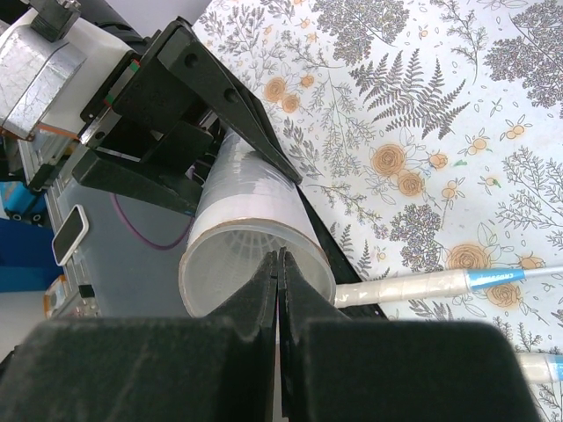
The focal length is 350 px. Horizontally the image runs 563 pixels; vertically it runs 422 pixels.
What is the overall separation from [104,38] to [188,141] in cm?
9.1

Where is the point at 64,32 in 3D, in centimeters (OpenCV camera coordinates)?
(-9.1, -7.7, 14.3)

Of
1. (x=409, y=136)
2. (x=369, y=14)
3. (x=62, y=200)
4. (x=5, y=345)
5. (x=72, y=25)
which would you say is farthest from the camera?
(x=5, y=345)

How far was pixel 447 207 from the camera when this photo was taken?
37.9cm

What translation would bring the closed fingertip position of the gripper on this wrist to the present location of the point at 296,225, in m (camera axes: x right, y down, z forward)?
(0.008, -0.014, 0.004)

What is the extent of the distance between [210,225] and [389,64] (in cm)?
38.7

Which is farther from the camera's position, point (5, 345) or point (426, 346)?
point (5, 345)

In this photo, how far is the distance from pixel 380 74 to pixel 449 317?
0.303m

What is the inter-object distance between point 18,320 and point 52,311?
0.175m

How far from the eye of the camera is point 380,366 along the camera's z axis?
3.1cm

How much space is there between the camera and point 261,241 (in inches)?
7.16

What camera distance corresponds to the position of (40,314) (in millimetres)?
2061

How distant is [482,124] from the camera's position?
1.213ft

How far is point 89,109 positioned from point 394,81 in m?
0.359

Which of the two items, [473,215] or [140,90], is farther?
[473,215]

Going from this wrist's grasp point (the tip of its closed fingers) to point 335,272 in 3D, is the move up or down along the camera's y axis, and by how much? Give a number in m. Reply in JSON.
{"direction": "down", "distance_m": 0.055}

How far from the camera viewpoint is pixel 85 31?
16.5 cm

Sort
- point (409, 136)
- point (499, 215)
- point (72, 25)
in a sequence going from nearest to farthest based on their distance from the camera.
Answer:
point (72, 25)
point (499, 215)
point (409, 136)

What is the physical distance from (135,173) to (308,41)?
0.392 meters

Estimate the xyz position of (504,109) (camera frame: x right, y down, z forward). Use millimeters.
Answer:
(235, -111, 360)

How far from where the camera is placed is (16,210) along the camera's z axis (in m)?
2.273

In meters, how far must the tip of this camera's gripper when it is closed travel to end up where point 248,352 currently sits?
0.104

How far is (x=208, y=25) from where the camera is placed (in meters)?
0.628

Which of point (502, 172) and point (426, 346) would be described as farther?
point (502, 172)

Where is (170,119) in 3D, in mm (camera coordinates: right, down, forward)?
(-73, -62, 224)

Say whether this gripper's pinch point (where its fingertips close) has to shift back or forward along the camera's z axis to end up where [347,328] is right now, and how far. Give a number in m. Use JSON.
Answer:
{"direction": "back", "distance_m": 0.116}

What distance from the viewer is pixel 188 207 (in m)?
0.239
